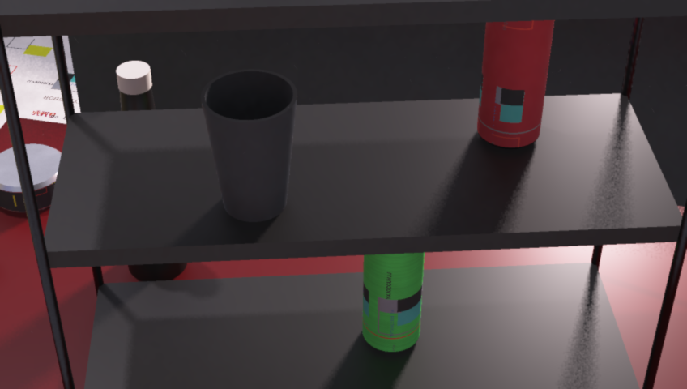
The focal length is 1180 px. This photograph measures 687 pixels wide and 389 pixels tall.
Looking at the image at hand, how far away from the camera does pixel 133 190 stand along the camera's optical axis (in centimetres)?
93.7

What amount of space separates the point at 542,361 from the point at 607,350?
63 millimetres

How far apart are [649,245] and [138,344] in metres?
0.53

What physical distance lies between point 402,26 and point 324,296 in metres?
0.44

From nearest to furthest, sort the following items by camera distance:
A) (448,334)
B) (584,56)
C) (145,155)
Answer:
(145,155), (448,334), (584,56)

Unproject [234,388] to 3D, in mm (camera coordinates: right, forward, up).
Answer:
(-96, 1041, -172)

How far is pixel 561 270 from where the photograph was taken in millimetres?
1164

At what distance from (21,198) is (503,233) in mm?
577

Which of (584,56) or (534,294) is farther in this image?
(584,56)

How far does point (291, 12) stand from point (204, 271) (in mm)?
474

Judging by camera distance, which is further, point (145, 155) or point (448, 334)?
point (448, 334)

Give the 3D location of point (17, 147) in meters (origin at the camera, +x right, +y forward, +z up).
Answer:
(-0.226, 0.814, 0.032)

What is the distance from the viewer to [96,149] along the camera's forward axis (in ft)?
3.22

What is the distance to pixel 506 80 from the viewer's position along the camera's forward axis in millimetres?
937

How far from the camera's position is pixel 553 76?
1.44 meters

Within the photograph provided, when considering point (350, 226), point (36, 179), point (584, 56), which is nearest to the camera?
point (350, 226)

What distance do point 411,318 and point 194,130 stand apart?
25.5cm

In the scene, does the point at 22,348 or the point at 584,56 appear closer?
the point at 22,348

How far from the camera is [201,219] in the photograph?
35.81 inches

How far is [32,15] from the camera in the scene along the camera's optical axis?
2.481ft

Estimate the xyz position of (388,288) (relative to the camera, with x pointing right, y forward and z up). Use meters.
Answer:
(0.039, 1.022, -0.082)

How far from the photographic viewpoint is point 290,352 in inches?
42.32

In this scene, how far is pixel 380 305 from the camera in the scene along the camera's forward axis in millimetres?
1038
